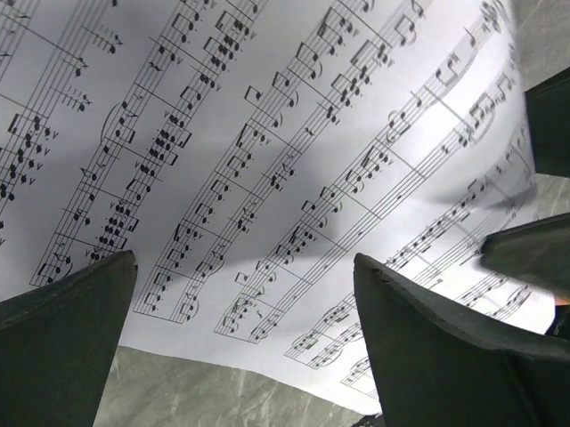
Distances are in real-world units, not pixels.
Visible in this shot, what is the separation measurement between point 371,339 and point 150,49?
121mm

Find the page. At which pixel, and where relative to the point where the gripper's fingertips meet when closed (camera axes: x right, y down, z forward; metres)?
[237, 133], offset (-0.001, -0.048, -0.005)

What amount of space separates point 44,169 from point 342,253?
0.405 feet

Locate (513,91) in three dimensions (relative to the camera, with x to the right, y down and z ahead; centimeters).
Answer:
(9.1, -4.9, 15.9)

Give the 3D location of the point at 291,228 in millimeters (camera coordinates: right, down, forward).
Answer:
(3, 6, 166)

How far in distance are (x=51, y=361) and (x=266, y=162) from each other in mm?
97

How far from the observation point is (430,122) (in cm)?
15.1

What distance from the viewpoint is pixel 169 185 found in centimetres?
14.4

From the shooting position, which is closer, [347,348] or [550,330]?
[347,348]

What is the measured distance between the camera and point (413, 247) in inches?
6.94

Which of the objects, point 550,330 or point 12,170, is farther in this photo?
point 550,330

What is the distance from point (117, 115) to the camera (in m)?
0.128

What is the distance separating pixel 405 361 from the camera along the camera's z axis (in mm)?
99

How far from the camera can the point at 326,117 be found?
0.146 m

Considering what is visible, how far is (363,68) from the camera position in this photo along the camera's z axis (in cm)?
14.0

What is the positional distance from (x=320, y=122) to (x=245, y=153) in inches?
1.20

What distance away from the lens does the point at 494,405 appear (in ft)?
0.211

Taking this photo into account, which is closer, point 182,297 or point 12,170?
point 12,170
